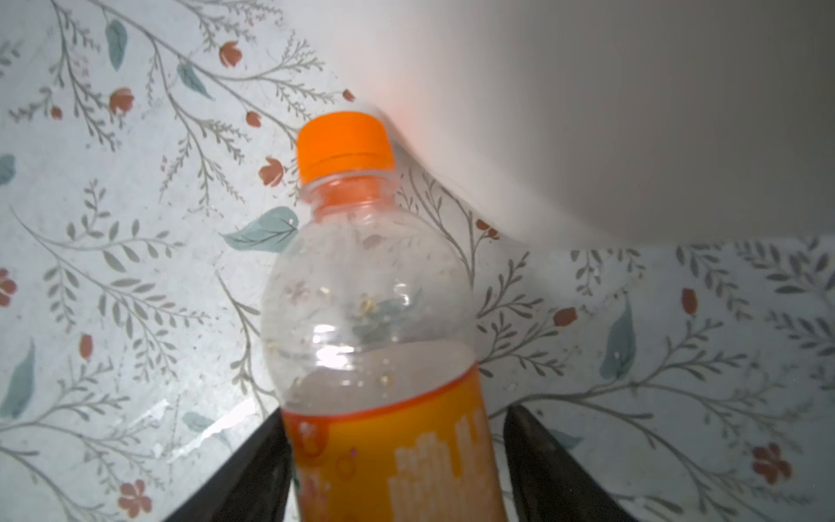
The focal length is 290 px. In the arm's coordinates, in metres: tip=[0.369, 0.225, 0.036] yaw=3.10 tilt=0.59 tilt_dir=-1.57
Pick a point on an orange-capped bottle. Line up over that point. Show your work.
Orange-capped bottle: pixel (401, 470)
Where the gripper would land: (399, 421)
Offset right in the image ≈ 0.002 m
Offset up in the image ≈ 0.005 m, after correcting for the viewing angle (in raw pixels, the point is below the landing spot)
Image right, in the arm's axes = (cos(yaw), sin(yaw)) = (cos(3.10), sin(3.10)) = (-0.999, 0.042)
Image up, in the arm's axes = (-sin(yaw), cos(yaw)) = (-0.042, -0.999)
Move = offset right × image right + offset up × image up = 0.002 × (-0.999, 0.042) + 0.005 × (-0.042, -0.999) = (-0.002, -0.005) m
Target = tip + move = (0.369, 0.225) + (-0.002, -0.005) = (0.367, 0.220) m
Length of the move = √((-0.002)² + (-0.005)²) = 0.005 m
Already lined up (within 0.02 m)? 0.005 < 0.02, so yes
